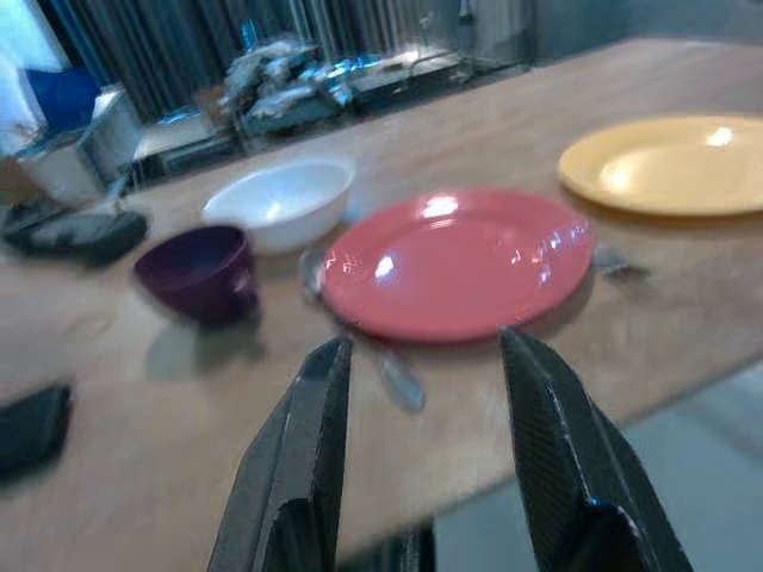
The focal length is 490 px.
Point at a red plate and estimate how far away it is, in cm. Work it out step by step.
Position in the image: (448, 265)
Edge pixels: (326, 265), (588, 265)
Apparent size = 588 - 326 = 262 px
Physical size ≈ 20.3 cm
Distance from the camera = focal length · physical size / apparent size = 490 · 20.3 / 262 = 38.0 cm
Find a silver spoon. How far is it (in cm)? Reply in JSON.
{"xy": [403, 386], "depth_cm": 29.8}
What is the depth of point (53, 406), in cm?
34.4
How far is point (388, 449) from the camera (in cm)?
26.6
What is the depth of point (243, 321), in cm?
39.9
